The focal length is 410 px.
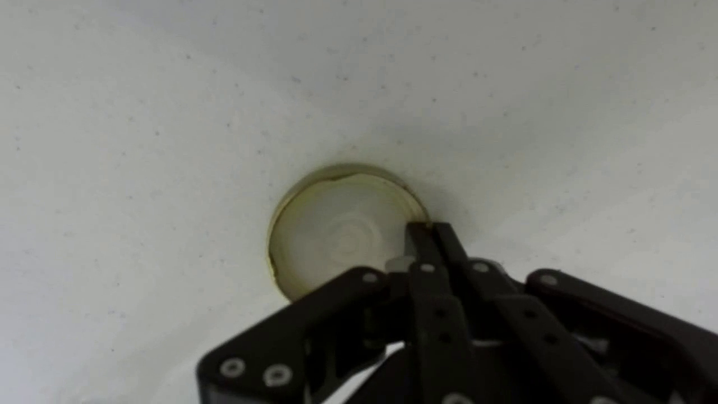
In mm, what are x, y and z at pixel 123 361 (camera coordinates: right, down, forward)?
(-103, 68, 178)

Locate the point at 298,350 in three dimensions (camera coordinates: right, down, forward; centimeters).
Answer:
(-1.4, 3.2, 9.0)

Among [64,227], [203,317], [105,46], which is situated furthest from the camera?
[203,317]

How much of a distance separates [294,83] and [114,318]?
122 millimetres

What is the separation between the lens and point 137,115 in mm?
142

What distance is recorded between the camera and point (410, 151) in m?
0.158

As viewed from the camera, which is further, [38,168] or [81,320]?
[81,320]

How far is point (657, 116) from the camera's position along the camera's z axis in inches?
6.48

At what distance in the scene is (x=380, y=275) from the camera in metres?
0.121

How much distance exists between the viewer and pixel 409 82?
0.148 metres

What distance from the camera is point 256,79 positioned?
14.2 centimetres

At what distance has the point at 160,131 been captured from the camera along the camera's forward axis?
5.69 inches

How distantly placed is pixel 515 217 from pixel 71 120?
0.171 m

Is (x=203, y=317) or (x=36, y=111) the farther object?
(x=203, y=317)

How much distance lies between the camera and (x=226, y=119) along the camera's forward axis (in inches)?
5.74

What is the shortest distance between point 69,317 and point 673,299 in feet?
0.898

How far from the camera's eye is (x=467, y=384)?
0.239 feet

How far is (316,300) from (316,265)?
62mm

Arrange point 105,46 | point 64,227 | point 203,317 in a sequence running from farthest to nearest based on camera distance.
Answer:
point 203,317 → point 64,227 → point 105,46

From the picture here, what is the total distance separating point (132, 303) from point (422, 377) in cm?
14.1

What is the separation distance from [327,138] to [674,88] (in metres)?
0.137

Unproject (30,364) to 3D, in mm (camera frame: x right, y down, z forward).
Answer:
(-139, 68, 174)
